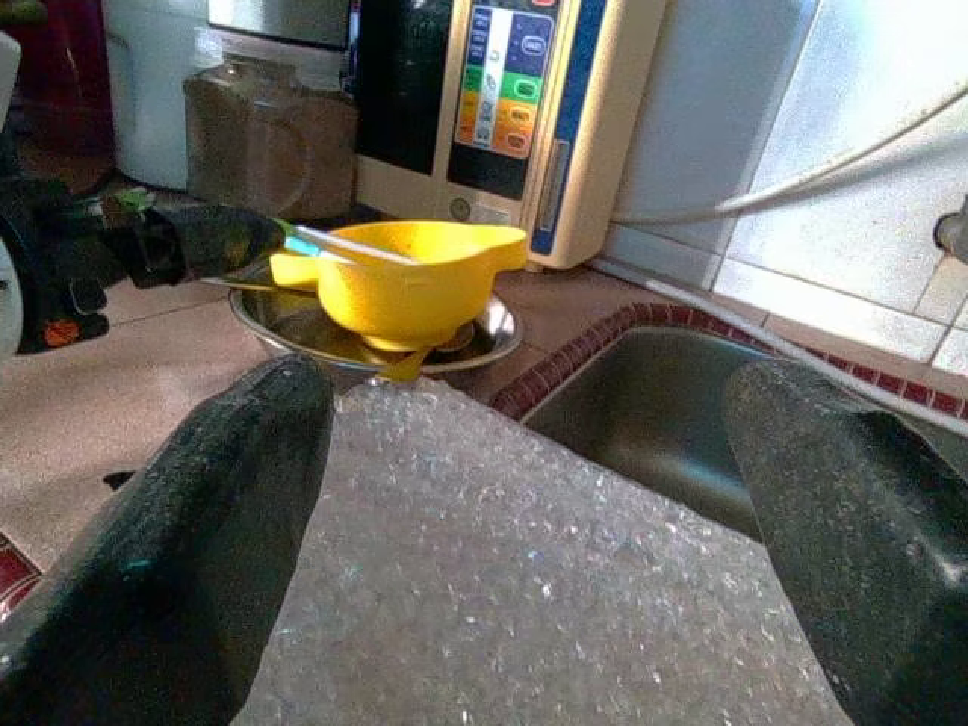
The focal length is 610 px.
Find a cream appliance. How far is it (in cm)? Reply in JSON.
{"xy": [499, 105], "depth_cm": 46.0}
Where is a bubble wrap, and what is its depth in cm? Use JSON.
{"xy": [486, 578], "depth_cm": 18.0}
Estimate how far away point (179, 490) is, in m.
0.061
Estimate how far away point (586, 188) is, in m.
0.464
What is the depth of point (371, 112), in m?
0.520
